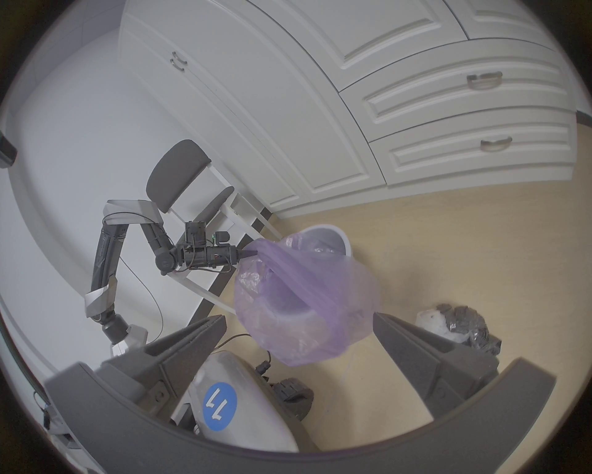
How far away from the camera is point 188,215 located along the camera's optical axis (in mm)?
959

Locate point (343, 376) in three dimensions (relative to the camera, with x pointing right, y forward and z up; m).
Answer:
(0.121, 0.319, -0.352)

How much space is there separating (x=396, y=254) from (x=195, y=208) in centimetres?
117.2

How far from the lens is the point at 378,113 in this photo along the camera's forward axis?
35.8cm

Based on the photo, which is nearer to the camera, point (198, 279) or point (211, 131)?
point (211, 131)

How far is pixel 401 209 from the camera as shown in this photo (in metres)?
0.535

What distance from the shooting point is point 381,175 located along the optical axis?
52.7 centimetres

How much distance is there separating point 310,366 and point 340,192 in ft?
2.205

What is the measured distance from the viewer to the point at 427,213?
44.6cm

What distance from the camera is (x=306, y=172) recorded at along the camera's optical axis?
695mm

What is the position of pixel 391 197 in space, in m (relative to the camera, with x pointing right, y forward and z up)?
(0.394, 0.595, 0.163)

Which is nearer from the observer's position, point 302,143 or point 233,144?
point 302,143

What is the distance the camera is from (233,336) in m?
0.679

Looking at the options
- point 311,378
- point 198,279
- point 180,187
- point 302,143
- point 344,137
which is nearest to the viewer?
point 311,378

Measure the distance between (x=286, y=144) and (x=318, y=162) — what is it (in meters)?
0.153

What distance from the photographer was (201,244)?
37.1 cm

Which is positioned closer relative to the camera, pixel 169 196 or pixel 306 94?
pixel 306 94

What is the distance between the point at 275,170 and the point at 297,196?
18.1cm

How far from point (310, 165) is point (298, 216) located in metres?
0.415

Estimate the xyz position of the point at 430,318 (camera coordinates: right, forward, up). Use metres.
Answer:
(0.262, 0.234, -0.157)

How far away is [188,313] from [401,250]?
1.269 metres

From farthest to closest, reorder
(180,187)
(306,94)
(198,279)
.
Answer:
1. (198,279)
2. (180,187)
3. (306,94)

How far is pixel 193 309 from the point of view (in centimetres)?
93.6
